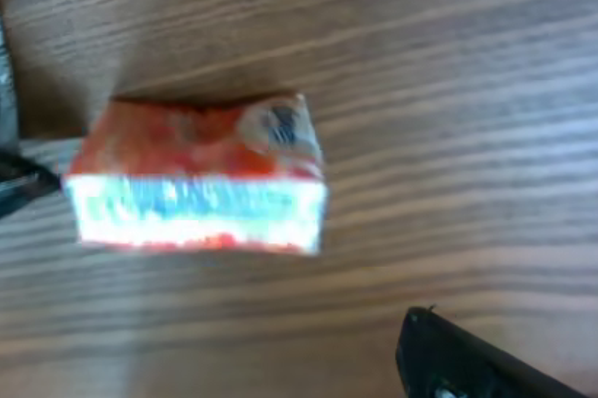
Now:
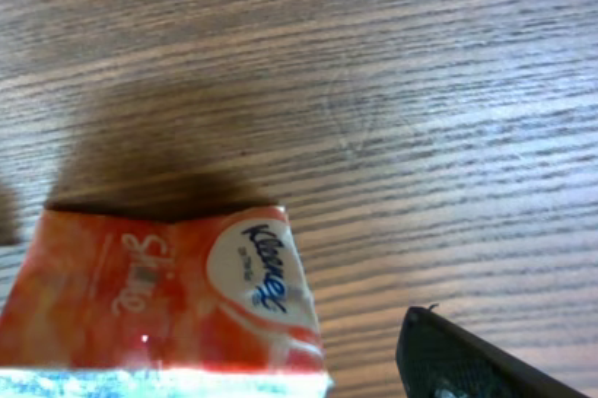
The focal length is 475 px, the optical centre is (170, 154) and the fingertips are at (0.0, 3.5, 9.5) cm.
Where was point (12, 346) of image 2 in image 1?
[88, 164]
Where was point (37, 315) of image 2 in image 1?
[106, 149]
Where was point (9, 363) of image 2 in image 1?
[86, 172]
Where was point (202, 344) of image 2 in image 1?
[226, 163]
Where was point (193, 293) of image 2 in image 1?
[222, 139]
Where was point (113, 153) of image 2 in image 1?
[163, 50]
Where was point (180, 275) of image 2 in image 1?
[213, 131]
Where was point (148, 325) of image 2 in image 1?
[187, 155]
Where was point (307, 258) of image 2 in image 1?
[327, 148]
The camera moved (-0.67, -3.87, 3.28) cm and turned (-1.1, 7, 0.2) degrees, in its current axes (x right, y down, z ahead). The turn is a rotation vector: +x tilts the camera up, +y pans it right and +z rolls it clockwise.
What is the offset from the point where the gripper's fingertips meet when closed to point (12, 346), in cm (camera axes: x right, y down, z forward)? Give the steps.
Match in image 1: (88, 164)
Lens distortion: small
With the camera's turn undone = (88, 164) rotated by (1.1, -7, -0.2) degrees = (27, 155)
Disparity in y = 155 - 346 = -191 px
Pixels from centre = 155 - 154 = 1 px
Depth = (focal length * move down - pixels from centre * move ahead) / disparity = (475 * (-3.87) - 1 * 3.28) / (-191) = (-1838.25 - 3.28) / (-191) = -1841.53 / (-191) = 9.6 cm
Right of the camera = (x - centre x) * depth / focal length = (12 - 170) * 9.6 / 475 = -3.2 cm
Down from the camera = (y - centre y) * depth / focal length = (346 - 154) * 9.6 / 475 = 3.9 cm
Offset = (right, down, depth) - fingertips = (-3.2, 3.9, 9.6) - (0.0, 3.5, 9.5) = (-3.2, 0.4, 0.1) cm
Between the fingers? maybe
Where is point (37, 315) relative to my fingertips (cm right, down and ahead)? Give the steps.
Match in image 1: (106, 149)
Lens distortion: small
With the camera's turn undone = (106, 149) rotated by (1.1, -7, -0.2) degrees = (46, 140)
Disparity in y = 140 - 315 = -175 px
Pixels from centre = 140 - 154 = -14 px
Depth = (focal length * move down - pixels from centre * move ahead) / disparity = (475 * (-3.87) - (-14) * 3.28) / (-175) = (-1838.25 - (-45.92)) / (-175) = -1792.33 / (-175) = 10.2 cm
Right of the camera = (x - centre x) * depth / focal length = (37 - 170) * 10.2 / 475 = -2.9 cm
Down from the camera = (y - centre y) * depth / focal length = (315 - 154) * 10.2 / 475 = 3.5 cm
Offset = (right, down, depth) - fingertips = (-2.9, 3.5, 10.2) - (0.0, 3.5, 9.5) = (-2.9, 0.0, 0.7) cm
Between the fingers? maybe
